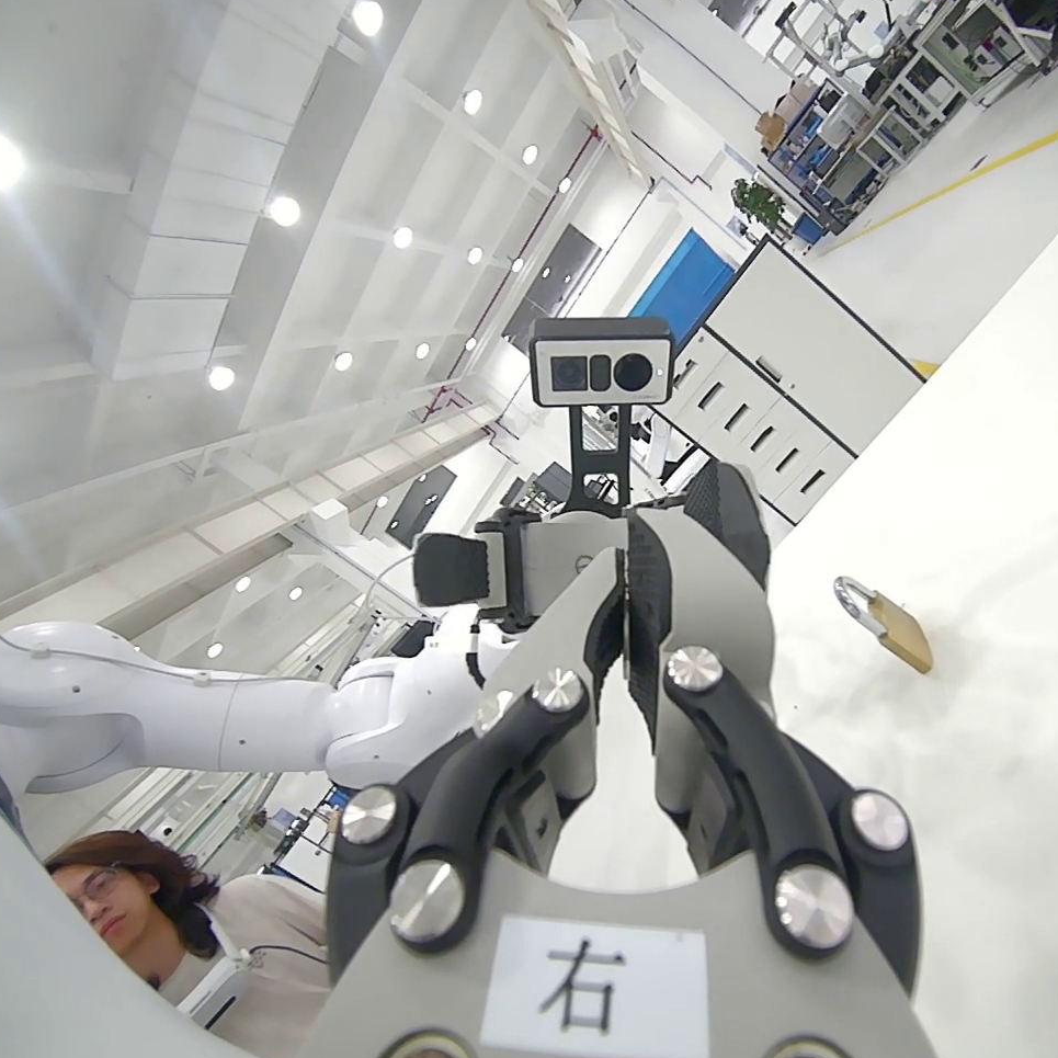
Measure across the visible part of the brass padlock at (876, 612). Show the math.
True span ≈ 6.9 cm
Endpoints: (837, 577), (934, 664)
Span in the image = √((934 − 837)² + (664 − 577)²) = 130 px
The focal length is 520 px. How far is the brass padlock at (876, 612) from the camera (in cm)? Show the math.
Depth = focal length × true span / span in the image = 520 × 6.9 / 130 = 27.6 cm
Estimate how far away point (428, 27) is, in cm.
320.1
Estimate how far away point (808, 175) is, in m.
4.80
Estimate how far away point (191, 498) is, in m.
4.18
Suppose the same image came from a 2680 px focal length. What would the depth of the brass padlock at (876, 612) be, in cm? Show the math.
Depth = focal length × true span / span in the image = 2680 × 6.9 / 130 = 142.2 cm
